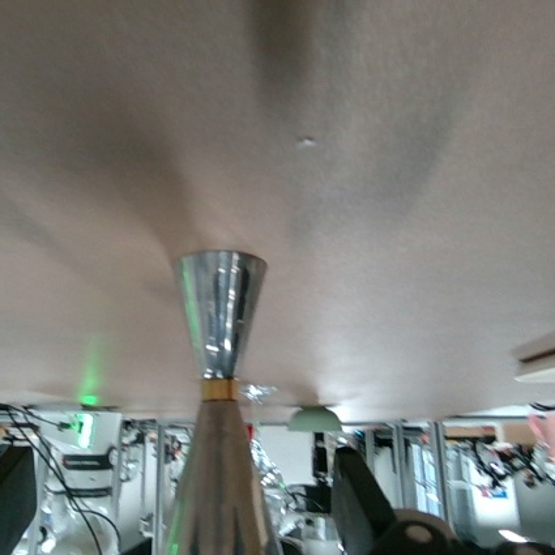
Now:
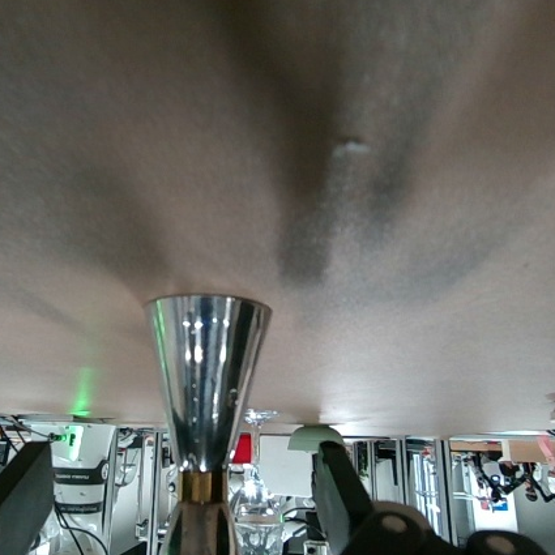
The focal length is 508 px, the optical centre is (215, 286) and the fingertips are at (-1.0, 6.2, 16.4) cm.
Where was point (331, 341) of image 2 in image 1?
[321, 300]
